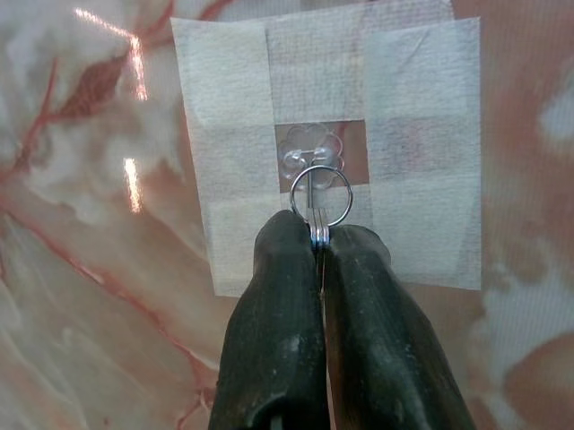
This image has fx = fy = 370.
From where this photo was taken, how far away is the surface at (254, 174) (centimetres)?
12.9 cm

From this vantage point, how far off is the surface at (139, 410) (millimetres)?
193 mm

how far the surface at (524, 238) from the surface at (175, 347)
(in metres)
0.149 m

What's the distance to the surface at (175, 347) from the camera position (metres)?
0.170 m

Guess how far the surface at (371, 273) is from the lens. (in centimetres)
7.0 cm

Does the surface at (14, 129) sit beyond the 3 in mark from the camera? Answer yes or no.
Yes

